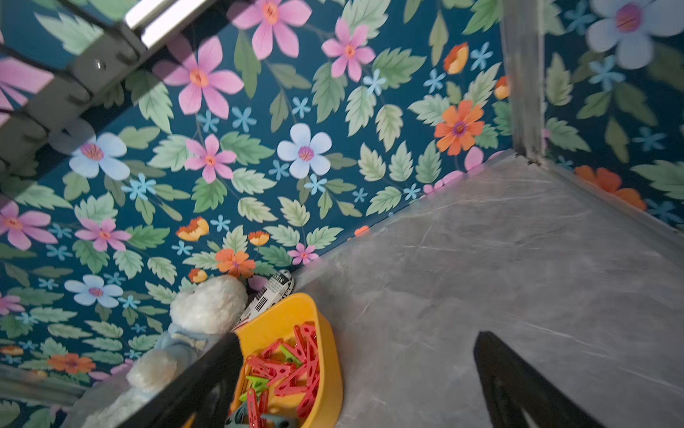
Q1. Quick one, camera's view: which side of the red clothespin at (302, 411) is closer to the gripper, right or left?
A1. Right

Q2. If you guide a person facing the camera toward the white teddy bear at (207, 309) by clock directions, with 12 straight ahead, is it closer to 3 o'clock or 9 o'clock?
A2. 3 o'clock

